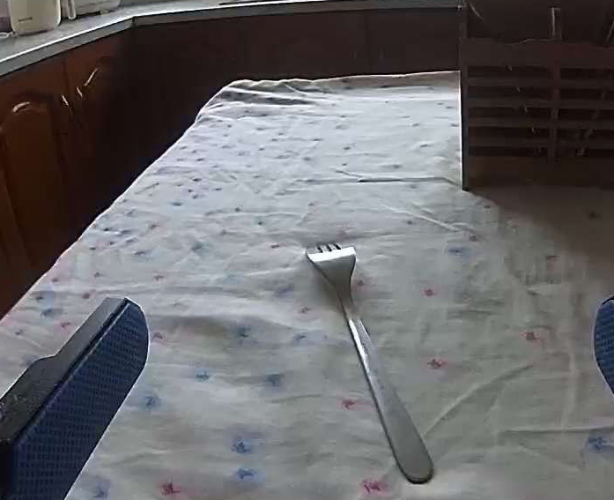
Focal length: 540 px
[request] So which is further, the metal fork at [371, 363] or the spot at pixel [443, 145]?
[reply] The spot at pixel [443, 145]
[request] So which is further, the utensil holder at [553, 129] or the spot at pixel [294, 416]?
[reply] The utensil holder at [553, 129]
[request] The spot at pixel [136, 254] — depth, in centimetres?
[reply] 36.1 centimetres
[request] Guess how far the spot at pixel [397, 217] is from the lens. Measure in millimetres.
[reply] 373 millimetres
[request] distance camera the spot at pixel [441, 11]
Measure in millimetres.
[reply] 1294 millimetres
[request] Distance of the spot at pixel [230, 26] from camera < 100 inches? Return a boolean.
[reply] True
